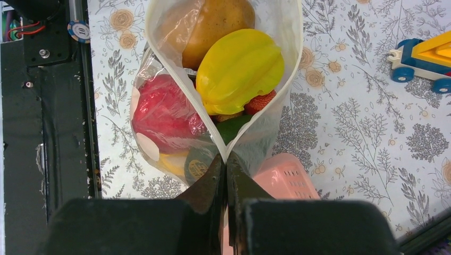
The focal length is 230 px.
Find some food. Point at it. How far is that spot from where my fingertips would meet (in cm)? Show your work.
Where the fingertips would meet: at (226, 158), depth: about 14.9 cm
Food: at (240, 71), depth: about 17.2 cm
Forward = object depth - fingertip depth = 17.2 - 14.9 = 2.3 cm
Right of the fingertips: about 1.0 cm
Down from the fingertips: about -6.2 cm
Total distance = sqrt(forward^2 + right^2 + down^2) = sqrt(2.3^2 + 1.0^2 + (-6.2)^2) = 6.7 cm
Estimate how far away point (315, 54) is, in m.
0.371
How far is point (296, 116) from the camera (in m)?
0.354
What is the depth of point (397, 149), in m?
0.345
